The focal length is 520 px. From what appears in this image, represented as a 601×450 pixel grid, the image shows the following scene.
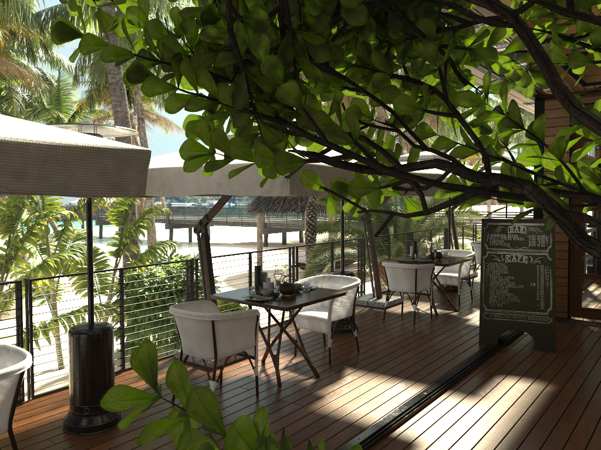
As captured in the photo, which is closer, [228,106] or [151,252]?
[228,106]

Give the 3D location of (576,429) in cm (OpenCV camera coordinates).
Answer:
(195, 152, 367)

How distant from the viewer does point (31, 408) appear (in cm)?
408

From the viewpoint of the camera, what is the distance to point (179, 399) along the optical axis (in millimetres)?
251

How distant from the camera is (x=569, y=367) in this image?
5010 millimetres

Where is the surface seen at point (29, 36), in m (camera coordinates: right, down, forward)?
(-10.35, -6.85, 19.88)

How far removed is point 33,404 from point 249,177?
2.64m

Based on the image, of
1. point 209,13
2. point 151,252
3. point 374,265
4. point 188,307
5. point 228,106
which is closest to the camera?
point 228,106

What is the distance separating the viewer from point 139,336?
1066 cm

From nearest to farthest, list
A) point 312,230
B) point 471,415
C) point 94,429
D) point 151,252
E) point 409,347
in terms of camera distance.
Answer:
point 94,429, point 471,415, point 409,347, point 151,252, point 312,230

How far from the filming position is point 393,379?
4.68 metres

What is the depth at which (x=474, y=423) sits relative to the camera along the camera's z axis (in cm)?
378

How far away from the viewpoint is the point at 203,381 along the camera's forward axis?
465cm

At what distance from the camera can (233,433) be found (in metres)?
0.23

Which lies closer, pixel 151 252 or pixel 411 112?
pixel 411 112

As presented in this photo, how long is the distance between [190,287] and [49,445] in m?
2.28

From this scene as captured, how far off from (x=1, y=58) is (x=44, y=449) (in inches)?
620

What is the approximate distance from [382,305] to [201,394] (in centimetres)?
762

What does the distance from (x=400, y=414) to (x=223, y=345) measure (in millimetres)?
1423

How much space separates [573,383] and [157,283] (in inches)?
332

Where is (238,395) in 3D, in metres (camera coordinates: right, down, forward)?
(-0.51, 1.50, 4.32)

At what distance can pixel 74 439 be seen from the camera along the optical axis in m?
3.55
